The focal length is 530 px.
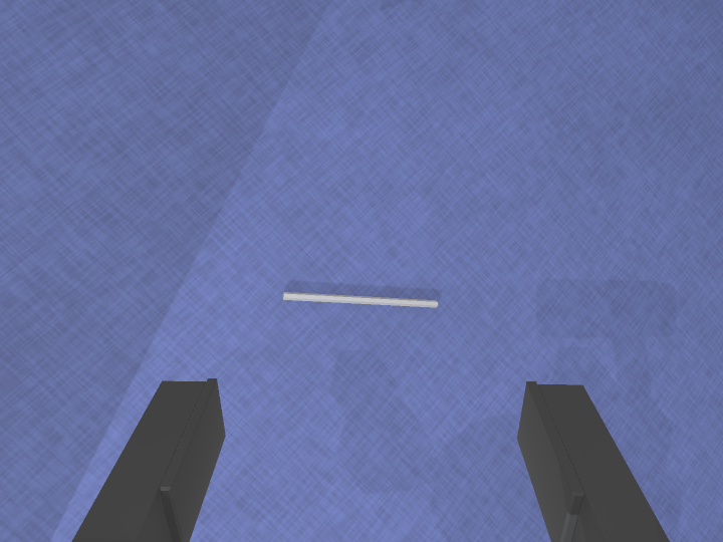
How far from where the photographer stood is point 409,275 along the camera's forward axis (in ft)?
0.823

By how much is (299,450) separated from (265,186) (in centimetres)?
11.6

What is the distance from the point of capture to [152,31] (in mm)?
232

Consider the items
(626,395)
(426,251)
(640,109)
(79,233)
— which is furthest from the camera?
(640,109)

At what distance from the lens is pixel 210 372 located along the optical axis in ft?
0.727

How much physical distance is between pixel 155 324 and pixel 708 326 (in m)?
0.286

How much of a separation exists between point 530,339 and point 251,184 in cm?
15.3

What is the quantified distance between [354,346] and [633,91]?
0.215 metres

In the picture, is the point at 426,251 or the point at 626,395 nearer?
the point at 426,251

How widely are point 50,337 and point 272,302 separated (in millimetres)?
86

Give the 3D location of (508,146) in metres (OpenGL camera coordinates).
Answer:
(0.075, 0.064, -0.274)

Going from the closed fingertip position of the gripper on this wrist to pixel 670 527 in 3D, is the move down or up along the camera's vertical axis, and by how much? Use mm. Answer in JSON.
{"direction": "down", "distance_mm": 95}

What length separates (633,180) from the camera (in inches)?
11.55

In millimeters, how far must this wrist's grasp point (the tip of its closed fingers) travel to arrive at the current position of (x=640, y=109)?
257

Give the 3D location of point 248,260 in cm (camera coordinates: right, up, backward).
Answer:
(-4.9, 0.5, -23.1)

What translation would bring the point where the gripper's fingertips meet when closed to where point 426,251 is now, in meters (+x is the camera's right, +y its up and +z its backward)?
(0.028, 0.045, -0.116)

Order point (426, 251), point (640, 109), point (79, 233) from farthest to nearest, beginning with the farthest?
point (640, 109) → point (426, 251) → point (79, 233)

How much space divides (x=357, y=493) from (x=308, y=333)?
0.072 m

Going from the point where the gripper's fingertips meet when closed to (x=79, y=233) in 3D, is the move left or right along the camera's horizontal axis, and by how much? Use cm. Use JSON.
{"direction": "left", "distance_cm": 11.6}

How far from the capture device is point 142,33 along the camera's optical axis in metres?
0.231

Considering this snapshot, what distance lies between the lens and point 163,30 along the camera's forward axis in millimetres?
234

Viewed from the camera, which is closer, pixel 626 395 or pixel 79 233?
pixel 79 233

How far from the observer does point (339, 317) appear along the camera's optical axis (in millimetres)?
239

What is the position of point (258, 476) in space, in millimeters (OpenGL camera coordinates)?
(-43, -85, -222)

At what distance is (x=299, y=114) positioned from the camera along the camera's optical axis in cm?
24.6

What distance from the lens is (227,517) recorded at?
0.710ft
